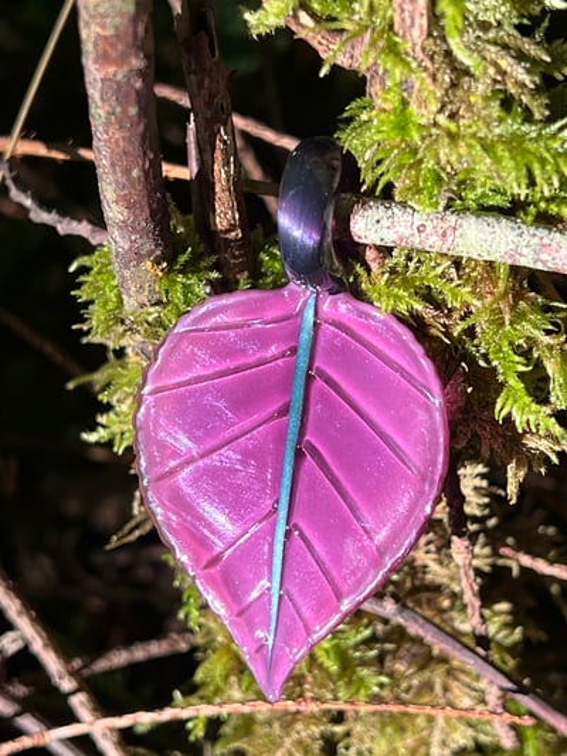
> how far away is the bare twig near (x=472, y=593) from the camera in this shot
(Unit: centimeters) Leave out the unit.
16.5
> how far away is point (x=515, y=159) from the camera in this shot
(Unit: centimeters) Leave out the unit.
13.0
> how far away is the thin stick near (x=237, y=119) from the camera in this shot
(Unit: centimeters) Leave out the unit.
17.3
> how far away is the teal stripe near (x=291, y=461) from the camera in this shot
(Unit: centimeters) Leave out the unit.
13.9
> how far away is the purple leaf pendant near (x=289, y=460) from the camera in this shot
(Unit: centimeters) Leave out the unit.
13.9
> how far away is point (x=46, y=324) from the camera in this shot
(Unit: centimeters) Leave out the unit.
22.4
